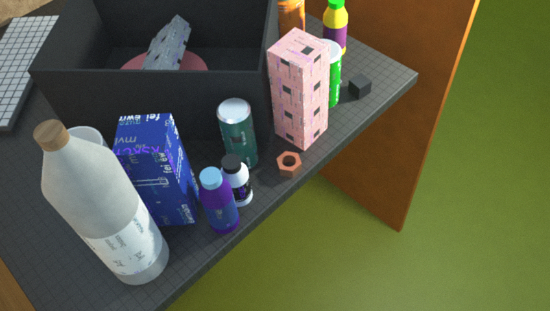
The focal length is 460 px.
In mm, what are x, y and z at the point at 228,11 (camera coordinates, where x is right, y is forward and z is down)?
(-93, 912, -289)

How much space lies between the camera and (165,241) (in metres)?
0.725

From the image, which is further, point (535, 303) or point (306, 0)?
point (535, 303)

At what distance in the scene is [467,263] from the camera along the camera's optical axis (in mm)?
1594

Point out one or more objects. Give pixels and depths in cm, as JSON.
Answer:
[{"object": "block", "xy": [359, 86], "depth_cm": 85.6}, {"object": "bottle", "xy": [335, 23], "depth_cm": 88.4}, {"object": "box", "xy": [157, 168], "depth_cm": 61.0}]

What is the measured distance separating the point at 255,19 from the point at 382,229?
1.043 metres

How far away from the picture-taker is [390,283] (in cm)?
156.9

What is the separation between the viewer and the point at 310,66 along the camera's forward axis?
0.670m

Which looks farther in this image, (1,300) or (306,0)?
(306,0)

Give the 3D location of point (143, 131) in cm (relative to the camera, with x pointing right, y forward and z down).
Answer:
(-17.5, 60.6, -3.1)

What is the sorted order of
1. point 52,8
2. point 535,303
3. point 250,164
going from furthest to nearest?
point 535,303
point 52,8
point 250,164

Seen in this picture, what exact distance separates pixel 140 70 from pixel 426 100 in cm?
73.7

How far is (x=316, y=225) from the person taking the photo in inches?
67.75

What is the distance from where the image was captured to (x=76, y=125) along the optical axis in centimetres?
83.9

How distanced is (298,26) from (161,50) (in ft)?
0.942

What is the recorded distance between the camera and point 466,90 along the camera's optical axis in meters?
2.076

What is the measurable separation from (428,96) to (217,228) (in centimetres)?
68.9

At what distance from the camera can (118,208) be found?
21.24 inches
